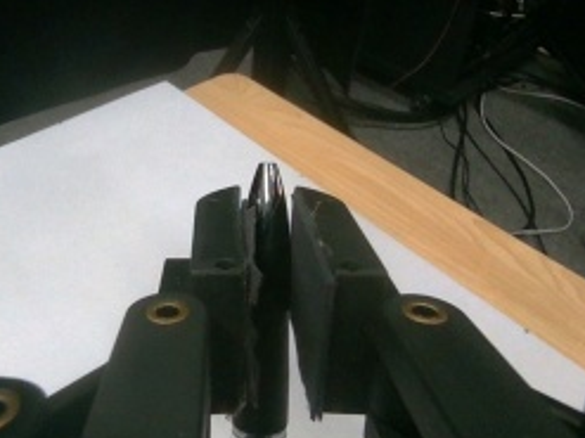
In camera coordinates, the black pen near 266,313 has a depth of 0.10 m.
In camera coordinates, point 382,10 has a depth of 1.43 m.
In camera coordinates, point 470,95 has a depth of 1.68 m.
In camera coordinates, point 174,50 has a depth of 1.27 m.
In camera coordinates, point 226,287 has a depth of 0.08 m.
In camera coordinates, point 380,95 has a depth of 1.67 m.
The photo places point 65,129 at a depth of 0.46 m.
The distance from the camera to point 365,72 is 1.58 m.
